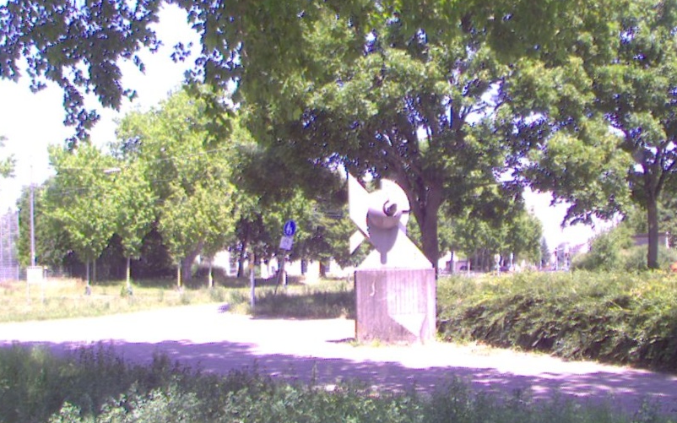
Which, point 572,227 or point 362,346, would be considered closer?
point 362,346

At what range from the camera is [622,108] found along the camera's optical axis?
2987 centimetres

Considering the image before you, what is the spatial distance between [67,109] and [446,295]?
27.5ft

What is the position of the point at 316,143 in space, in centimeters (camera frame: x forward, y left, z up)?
(2368, 61, 184)

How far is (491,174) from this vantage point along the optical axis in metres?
21.4

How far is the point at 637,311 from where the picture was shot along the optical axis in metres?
12.0

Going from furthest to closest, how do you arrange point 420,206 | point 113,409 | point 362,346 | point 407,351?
point 420,206
point 362,346
point 407,351
point 113,409

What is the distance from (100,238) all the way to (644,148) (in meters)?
34.2

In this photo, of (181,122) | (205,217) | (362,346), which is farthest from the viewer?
(181,122)

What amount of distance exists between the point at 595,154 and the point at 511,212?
876cm

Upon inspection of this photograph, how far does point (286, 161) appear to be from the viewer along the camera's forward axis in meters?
23.7

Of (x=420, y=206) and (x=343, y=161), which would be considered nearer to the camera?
(x=343, y=161)

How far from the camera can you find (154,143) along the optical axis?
6176 cm

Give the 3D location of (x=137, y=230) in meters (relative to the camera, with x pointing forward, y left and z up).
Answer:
(41.41, 10.11, -0.91)

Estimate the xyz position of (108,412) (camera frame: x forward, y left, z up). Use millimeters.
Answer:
(7011, 1987, -1667)

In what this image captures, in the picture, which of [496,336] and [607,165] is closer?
[496,336]

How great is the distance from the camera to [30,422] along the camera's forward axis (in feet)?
22.4

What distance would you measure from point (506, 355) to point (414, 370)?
7.49 ft

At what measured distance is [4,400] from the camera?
8334 mm

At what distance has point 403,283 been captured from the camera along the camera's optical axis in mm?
15898

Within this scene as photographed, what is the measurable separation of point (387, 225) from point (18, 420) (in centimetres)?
958

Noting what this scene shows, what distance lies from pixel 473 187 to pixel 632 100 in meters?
5.73

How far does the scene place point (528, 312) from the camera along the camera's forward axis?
14.7 metres
